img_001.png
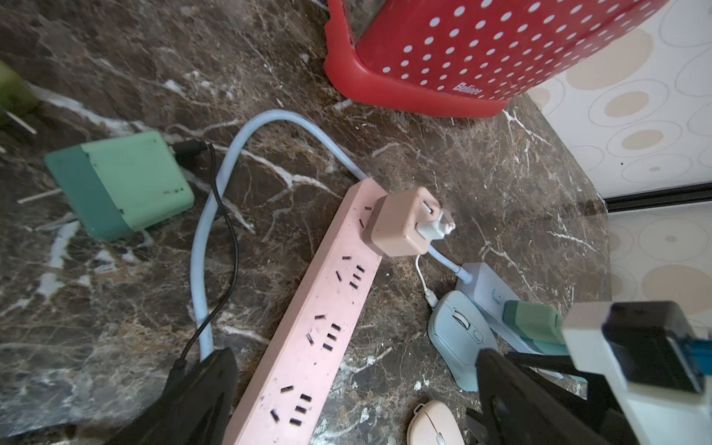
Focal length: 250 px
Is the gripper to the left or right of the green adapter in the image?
Right.

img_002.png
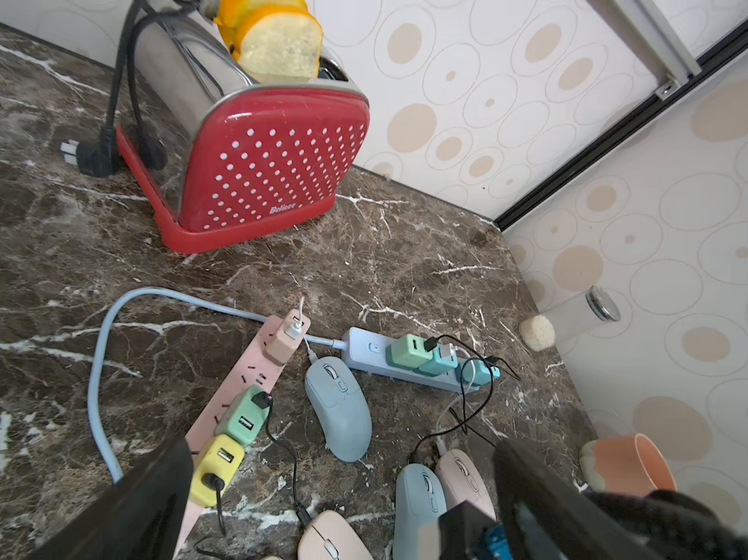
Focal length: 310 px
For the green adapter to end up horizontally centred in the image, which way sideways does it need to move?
Right.

